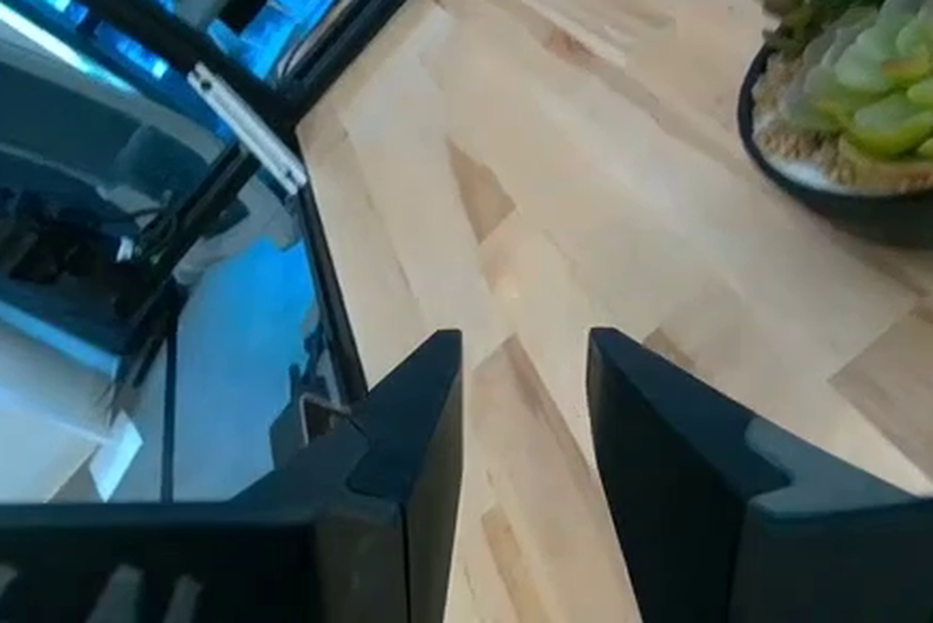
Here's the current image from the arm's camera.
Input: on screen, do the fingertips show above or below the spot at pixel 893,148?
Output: Below
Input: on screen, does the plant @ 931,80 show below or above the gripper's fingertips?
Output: Above
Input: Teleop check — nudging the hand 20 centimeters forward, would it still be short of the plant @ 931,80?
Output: No
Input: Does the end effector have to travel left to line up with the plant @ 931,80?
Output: No
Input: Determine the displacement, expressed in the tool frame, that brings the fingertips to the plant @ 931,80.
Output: Right: 11.1 centimeters; up: 3.2 centimeters; forward: 8.7 centimeters
